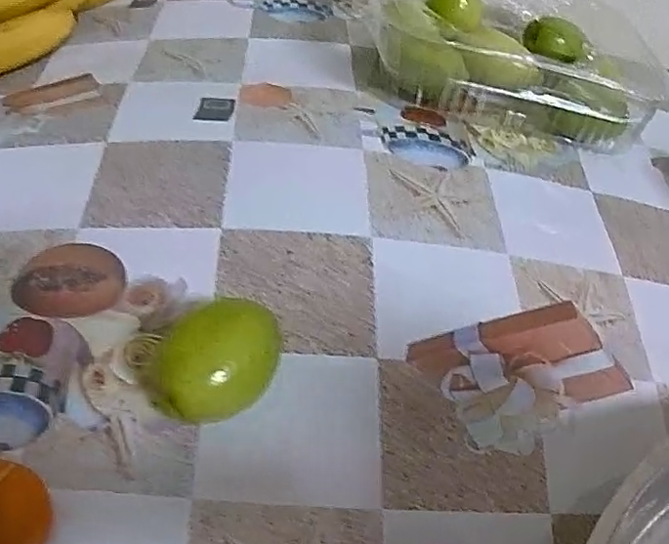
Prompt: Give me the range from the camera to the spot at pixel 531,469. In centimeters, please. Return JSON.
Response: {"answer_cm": 21.4}

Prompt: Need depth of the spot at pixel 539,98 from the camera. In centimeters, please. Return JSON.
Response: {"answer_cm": 32.5}

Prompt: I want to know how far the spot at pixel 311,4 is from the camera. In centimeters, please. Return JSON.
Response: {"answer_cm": 42.6}

